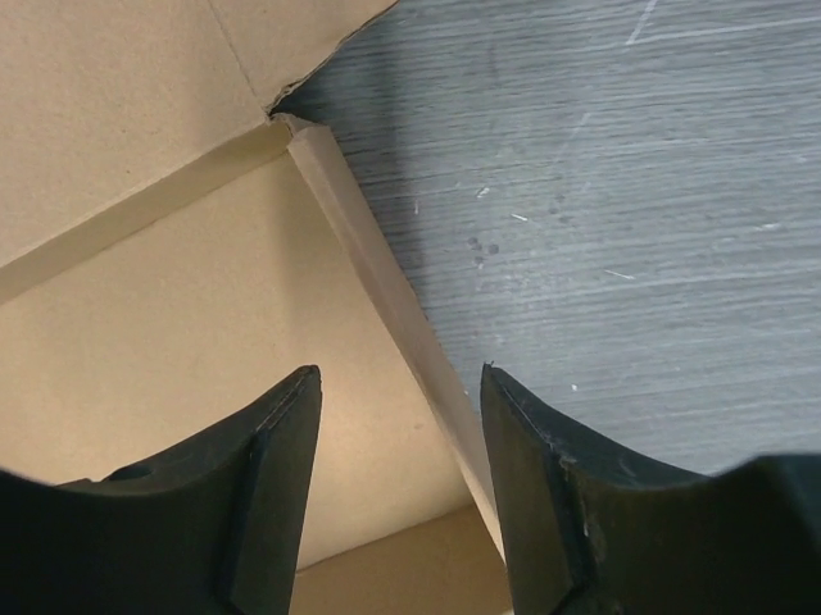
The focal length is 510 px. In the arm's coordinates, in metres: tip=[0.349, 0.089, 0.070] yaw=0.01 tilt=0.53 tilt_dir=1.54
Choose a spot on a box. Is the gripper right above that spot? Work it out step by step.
Box: at (195, 253)
Going straight down, the gripper lands at: (395, 308)
Error right in the picture ≈ -0.077 m
Error up in the picture ≈ 0.024 m
Picture right, in the arm's axes = (cos(yaw), sin(yaw)) = (cos(0.01), sin(0.01)) = (1.000, 0.010)
Picture up, in the arm's axes = (-sin(yaw), cos(yaw)) = (-0.010, 1.000)
Move = error right × picture right + error up × picture up = -0.077 × (1.000, 0.010) + 0.024 × (-0.010, 1.000) = (-0.077, 0.023) m
Target = tip + move = (0.349, 0.089) + (-0.077, 0.023) = (0.272, 0.112) m
Length of the move = √((-0.077)² + 0.023²) = 0.080 m
Lined up (within 0.02 m)? 0.080 ≥ 0.02, so no
